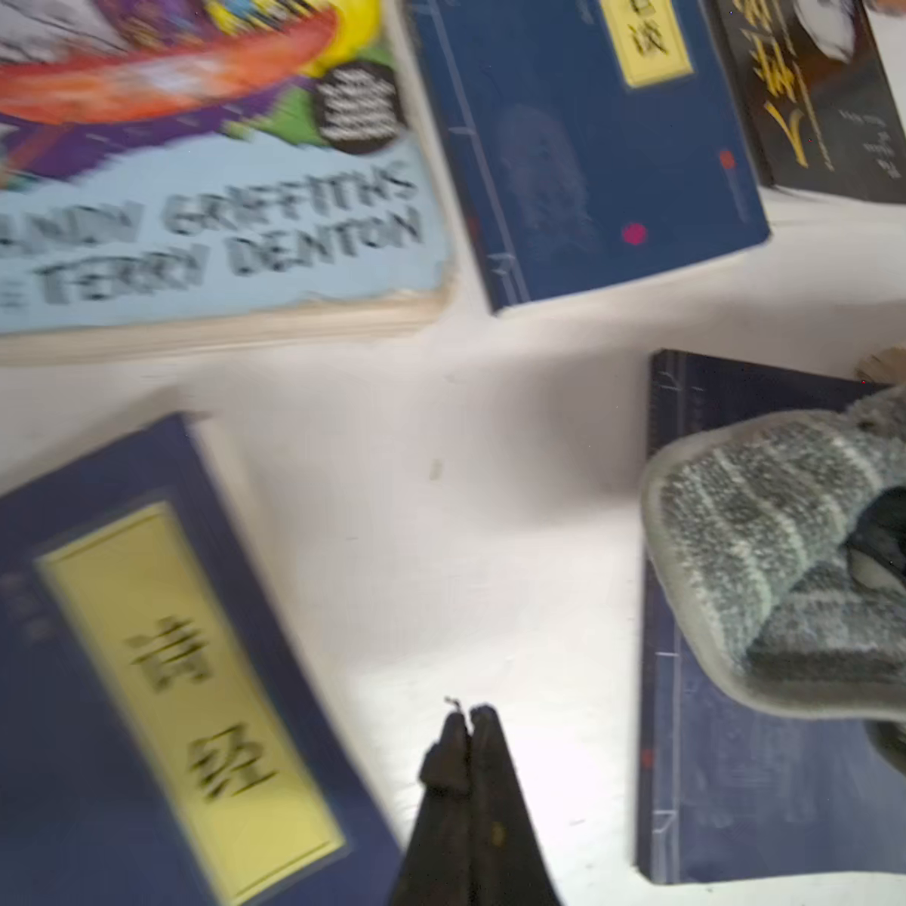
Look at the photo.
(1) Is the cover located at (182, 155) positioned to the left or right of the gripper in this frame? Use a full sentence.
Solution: With respect to the fingers, the cover located at (182, 155) is located on the left.
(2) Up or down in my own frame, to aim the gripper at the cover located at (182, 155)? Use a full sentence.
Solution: For pointing at the cover located at (182, 155), the required vertical shift in the end effector's frame is up.
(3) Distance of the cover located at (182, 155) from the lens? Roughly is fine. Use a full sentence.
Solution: From the viewpoint of this photo, the cover located at (182, 155) is 16 cm away.
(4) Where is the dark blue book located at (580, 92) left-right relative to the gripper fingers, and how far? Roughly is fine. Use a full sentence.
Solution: Seen from the wrist camera, the dark blue book located at (580, 92) is offset from the fingertips by 5 cm right.
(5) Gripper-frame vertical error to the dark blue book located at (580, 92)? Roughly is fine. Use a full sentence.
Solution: Aligning the fingers with the dark blue book located at (580, 92), as seen in the wrist camera, takes a vertical move of 12 cm up.
